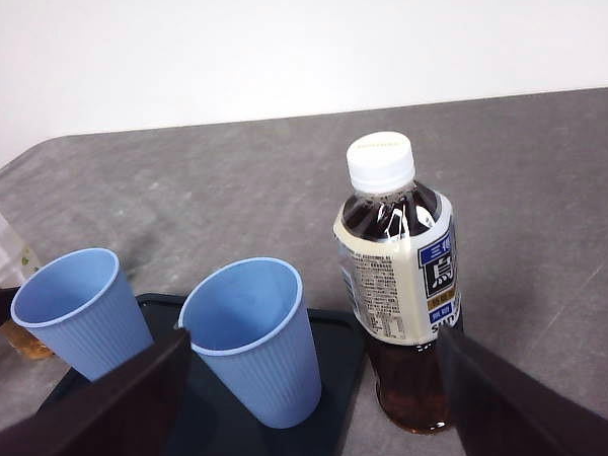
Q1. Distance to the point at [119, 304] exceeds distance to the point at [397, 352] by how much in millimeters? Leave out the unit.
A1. 93

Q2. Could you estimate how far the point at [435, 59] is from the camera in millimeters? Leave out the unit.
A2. 634

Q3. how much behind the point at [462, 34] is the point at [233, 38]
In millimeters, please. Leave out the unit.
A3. 93

